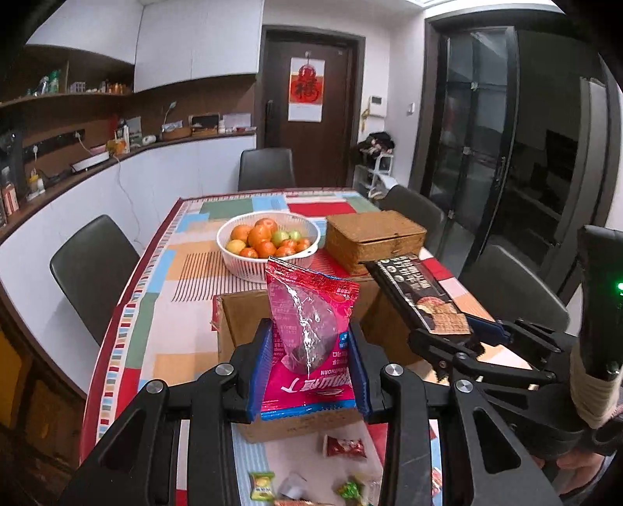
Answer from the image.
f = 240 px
What is the depth value of the pink snack bag at column 312, row 335? Answer in mm.
Answer: 109 mm
The fruit bowl at column 241, row 265 — depth? Answer in mm.
Answer: 490 mm
Estimate the camera's range to the pink pouch at column 312, row 311. Answer in mm.
Answer: 115 mm
the depth at the surface at column 462, row 222? Answer in mm.
Answer: 1429 mm
